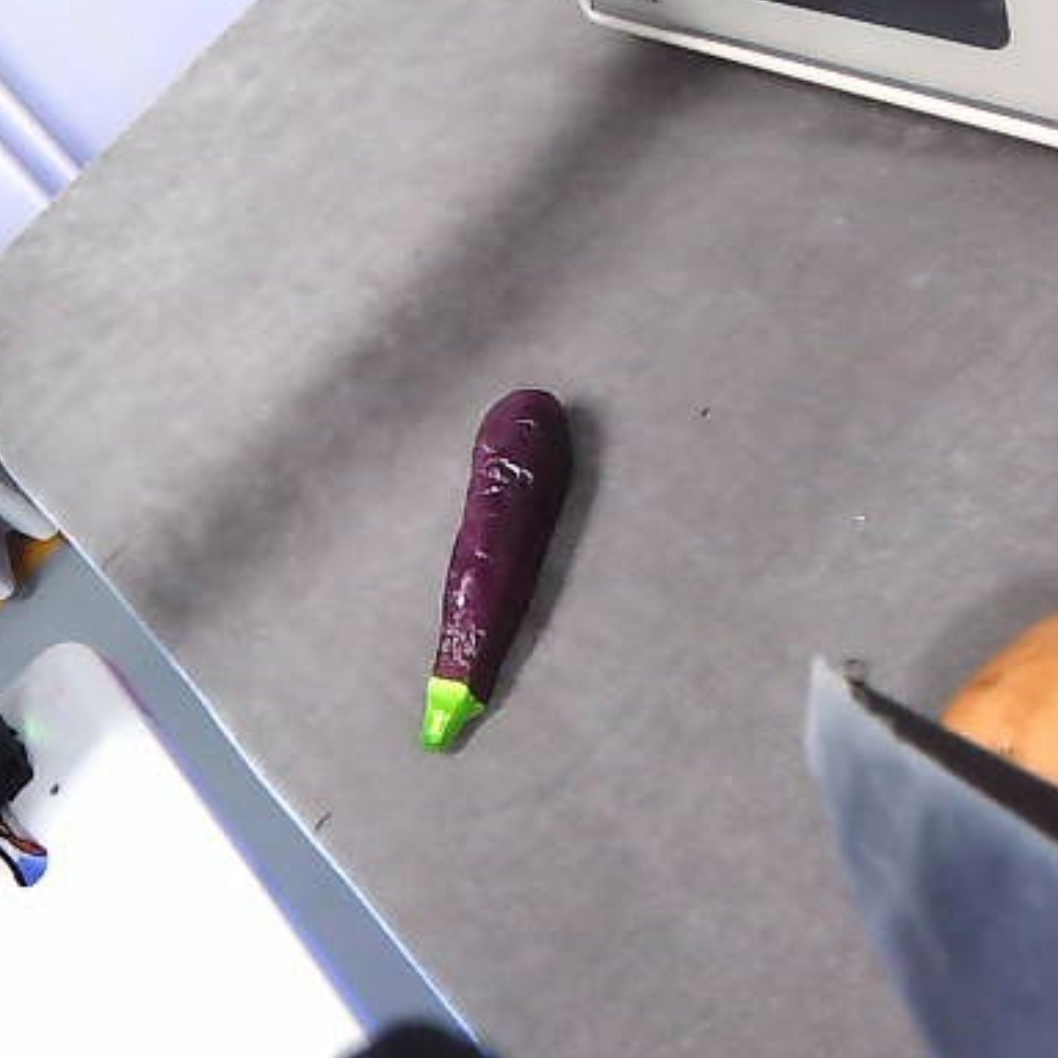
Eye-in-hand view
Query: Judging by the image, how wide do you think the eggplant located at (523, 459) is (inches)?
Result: I'd estimate 1.5 inches.
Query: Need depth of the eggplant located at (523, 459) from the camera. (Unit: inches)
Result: The depth is 21.6 inches.
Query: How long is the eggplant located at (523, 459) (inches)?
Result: Roughly 6.1 inches.
